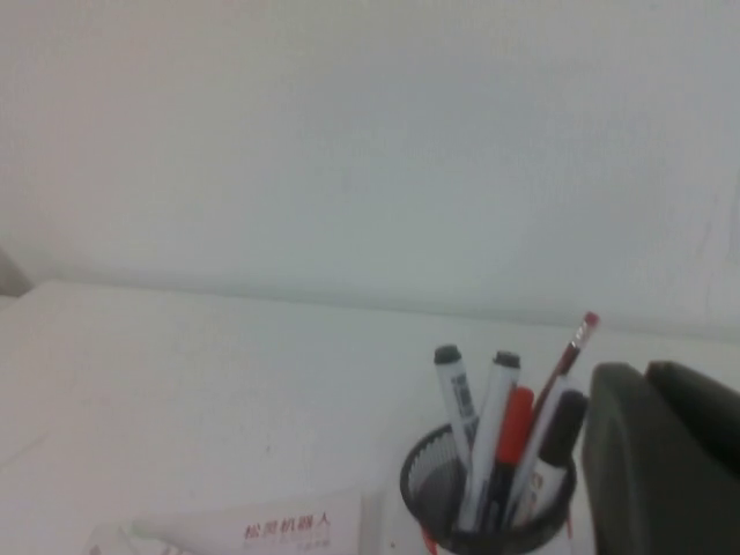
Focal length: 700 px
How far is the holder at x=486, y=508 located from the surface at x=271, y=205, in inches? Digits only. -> 14.8
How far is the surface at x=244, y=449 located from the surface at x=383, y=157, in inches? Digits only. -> 10.2
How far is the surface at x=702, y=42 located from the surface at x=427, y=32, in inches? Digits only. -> 7.4
